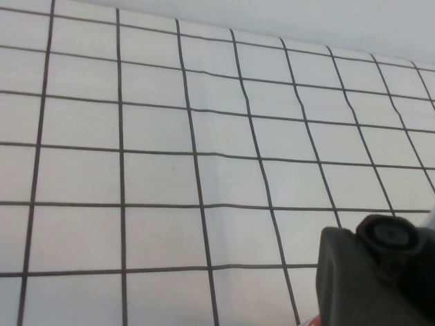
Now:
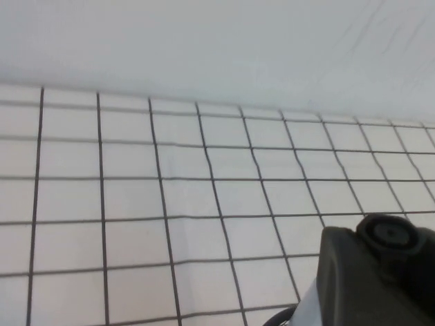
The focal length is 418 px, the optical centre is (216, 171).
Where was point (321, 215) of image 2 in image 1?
[375, 166]
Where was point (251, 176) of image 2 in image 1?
[294, 116]
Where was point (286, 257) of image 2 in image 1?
[335, 210]
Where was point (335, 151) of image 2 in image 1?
[390, 96]
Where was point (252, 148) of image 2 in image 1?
[296, 85]
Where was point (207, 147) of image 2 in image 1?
[243, 79]
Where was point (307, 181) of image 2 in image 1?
[359, 126]
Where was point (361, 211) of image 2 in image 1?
[421, 165]
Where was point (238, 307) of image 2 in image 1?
[279, 263]
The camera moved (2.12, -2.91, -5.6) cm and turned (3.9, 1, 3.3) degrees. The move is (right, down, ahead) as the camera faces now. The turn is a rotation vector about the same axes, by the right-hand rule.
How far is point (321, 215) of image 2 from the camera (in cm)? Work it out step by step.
Same point in image 1: (375, 166)
Lens distortion: small
Corrected for the turn = (375, 166) rotated by (-3.9, -1, -3.3) degrees = (367, 186)
Disparity in x = 367 - 321 = 46 px
Pixels from centre = 367 - 216 = 151 px
Depth = (focal length * move right - pixels from centre * move ahead) / disparity = (418 * 2.12 - 151 * (-5.6)) / 46 = (886.16 - (-845.6)) / 46 = 1731.76 / 46 = 37.6 cm
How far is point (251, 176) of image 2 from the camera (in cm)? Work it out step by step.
Same point in image 1: (294, 116)
Lens distortion: small
Corrected for the turn = (294, 116) rotated by (-3.9, -1, -3.3) degrees = (284, 141)
Disparity in y = 141 - 176 = -35 px
Pixels from centre = 141 - 171 = -30 px
Depth = (focal length * move down - pixels from centre * move ahead) / disparity = (418 * (-2.91) - (-30) * (-5.6)) / (-35) = (-1216.38 - 168) / (-35) = -1384.38 / (-35) = 39.6 cm
